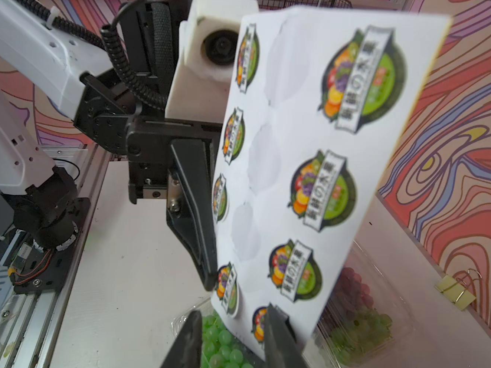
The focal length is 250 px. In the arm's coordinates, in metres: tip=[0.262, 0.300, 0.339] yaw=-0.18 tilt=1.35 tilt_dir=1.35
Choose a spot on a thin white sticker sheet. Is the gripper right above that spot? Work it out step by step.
Thin white sticker sheet: pixel (283, 173)
Going straight down, the gripper lands: below the image
Error right in the image ~ 0.007 m
Error up in the image ~ 0.021 m
Image right, in the arm's axes = (cos(yaw), sin(yaw)) = (cos(-0.18), sin(-0.18)) = (0.984, -0.179)
Image up, in the arm's axes = (-sin(yaw), cos(yaw)) = (0.179, 0.984)
Move = error right * image right + error up * image up = 0.007 * (0.984, -0.179) + 0.021 * (0.179, 0.984) = (0.011, 0.019) m
Target = tip + move = (0.262, 0.300) + (0.011, 0.019) = (0.273, 0.319) m
Distance to move = sqrt(0.011**2 + 0.019**2) = 0.022 m
Lined up (within 0.02 m)? 0.022 >= 0.02, so no
